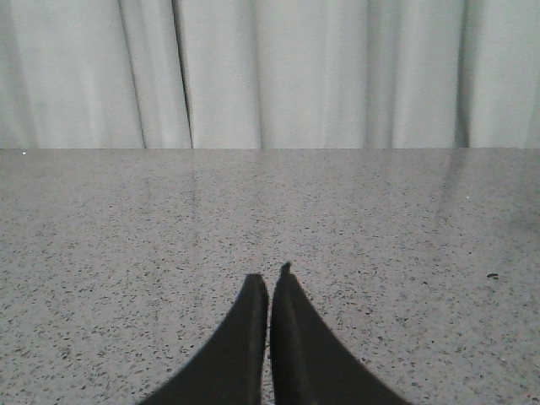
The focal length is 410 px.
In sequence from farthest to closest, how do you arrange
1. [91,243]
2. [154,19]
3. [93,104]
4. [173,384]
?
[93,104]
[154,19]
[91,243]
[173,384]

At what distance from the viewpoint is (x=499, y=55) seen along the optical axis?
0.587 metres

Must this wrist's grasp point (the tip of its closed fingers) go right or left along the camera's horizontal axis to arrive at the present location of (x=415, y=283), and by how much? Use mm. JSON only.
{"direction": "right", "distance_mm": 103}

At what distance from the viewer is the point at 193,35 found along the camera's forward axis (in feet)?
1.848

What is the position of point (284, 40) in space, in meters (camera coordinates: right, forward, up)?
(0.021, 0.605, 0.210)

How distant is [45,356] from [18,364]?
0.045ft

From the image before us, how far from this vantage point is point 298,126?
0.643 meters

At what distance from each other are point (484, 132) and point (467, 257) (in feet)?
1.203

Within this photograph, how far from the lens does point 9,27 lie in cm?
57.9

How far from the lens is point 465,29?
0.599m

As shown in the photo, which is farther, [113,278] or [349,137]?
[349,137]

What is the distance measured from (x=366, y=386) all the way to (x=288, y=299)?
0.108 ft

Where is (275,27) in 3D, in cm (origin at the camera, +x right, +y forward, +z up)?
(0.7, 60.1, 22.8)

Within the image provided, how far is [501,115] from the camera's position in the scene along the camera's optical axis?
0.615 meters

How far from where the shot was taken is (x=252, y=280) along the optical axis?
10.6 centimetres

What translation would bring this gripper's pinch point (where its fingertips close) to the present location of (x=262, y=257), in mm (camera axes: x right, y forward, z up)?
(-6, 218, -25)

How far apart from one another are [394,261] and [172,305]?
171 millimetres

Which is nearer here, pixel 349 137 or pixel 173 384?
pixel 173 384

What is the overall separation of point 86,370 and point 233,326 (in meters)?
0.186

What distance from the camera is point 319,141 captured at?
2.077 ft

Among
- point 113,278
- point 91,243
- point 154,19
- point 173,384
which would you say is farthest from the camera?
point 154,19

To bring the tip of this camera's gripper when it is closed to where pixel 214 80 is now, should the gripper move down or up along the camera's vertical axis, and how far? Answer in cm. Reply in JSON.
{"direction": "up", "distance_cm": 18.2}

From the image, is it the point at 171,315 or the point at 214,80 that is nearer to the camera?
the point at 171,315

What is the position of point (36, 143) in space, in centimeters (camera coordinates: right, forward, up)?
(-36.0, 64.7, 6.6)

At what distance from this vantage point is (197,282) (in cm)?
30.5

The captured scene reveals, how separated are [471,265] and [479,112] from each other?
378mm

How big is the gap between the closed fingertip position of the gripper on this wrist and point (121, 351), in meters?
0.163
